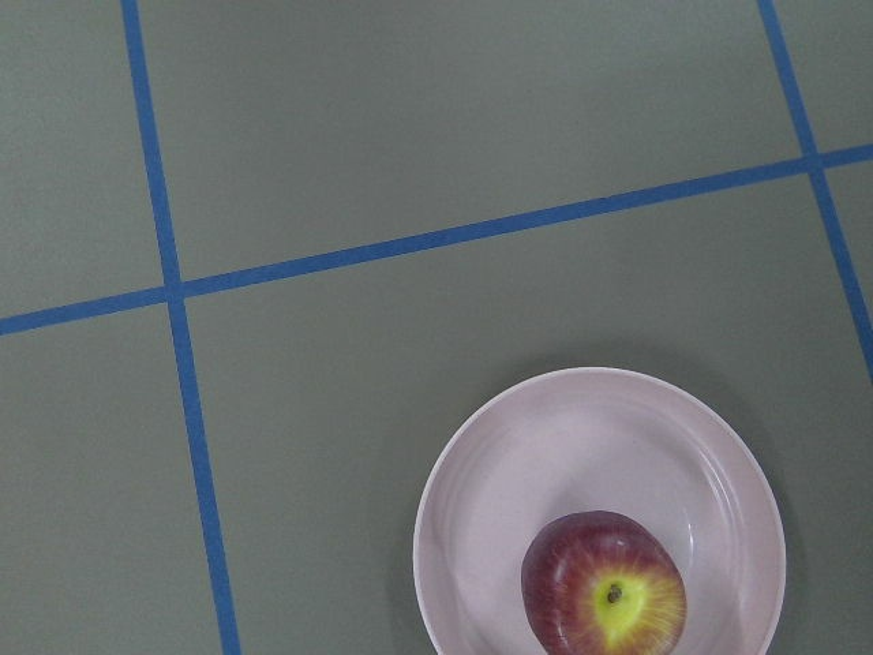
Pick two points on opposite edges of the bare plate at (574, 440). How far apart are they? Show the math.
Physical span: about 19.4 cm
Opposite edges: (419, 511), (778, 511)
Span in the image = 778 - 419 = 359 px
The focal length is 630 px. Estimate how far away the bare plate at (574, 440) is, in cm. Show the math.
Distance = focal length * physical span / span in the image = 630 * 19.4 / 359 = 34.0 cm
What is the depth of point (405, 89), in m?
0.397
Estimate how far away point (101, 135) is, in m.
0.392
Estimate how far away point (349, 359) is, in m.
0.376
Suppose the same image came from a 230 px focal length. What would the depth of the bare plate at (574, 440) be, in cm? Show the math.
Distance = focal length * physical span / span in the image = 230 * 19.4 / 359 = 12.4 cm
